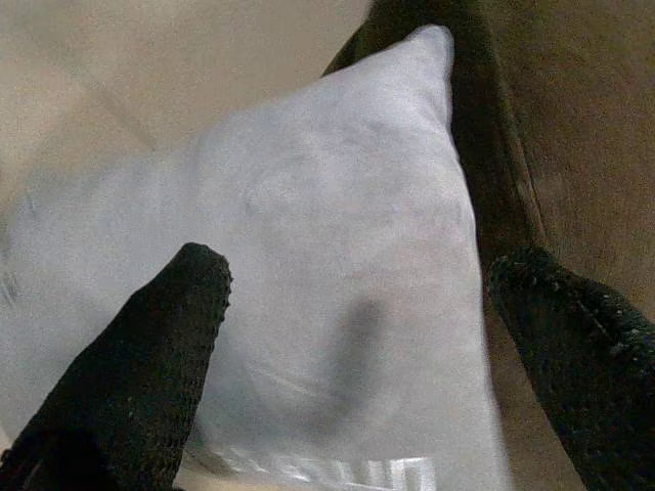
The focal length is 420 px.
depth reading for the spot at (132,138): 46.6cm
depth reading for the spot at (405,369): 18.4cm
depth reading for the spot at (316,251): 18.7cm
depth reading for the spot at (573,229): 19.3cm
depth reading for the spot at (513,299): 9.3cm
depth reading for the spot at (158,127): 48.1cm
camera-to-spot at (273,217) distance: 19.2cm
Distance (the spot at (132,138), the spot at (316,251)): 37.4cm
